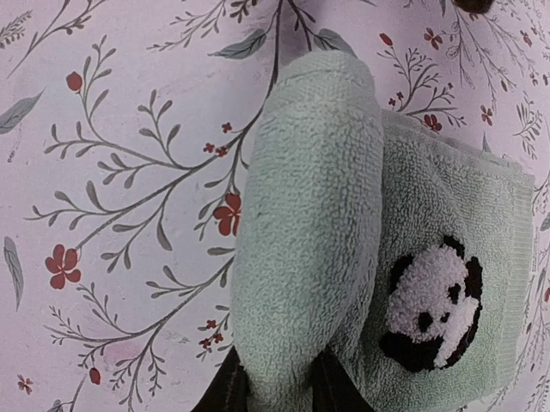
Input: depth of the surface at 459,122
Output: Approx. 13.1 centimetres
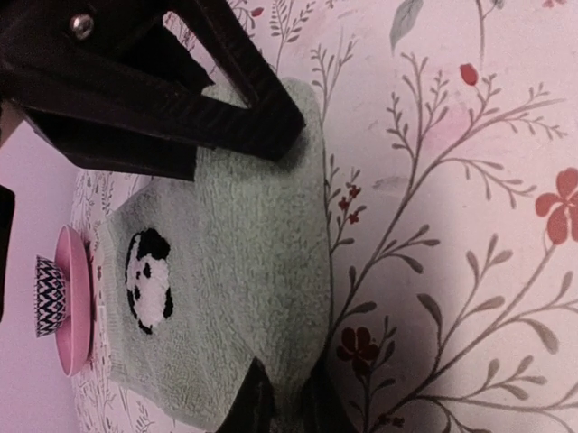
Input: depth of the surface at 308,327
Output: Approx. 8.9 centimetres
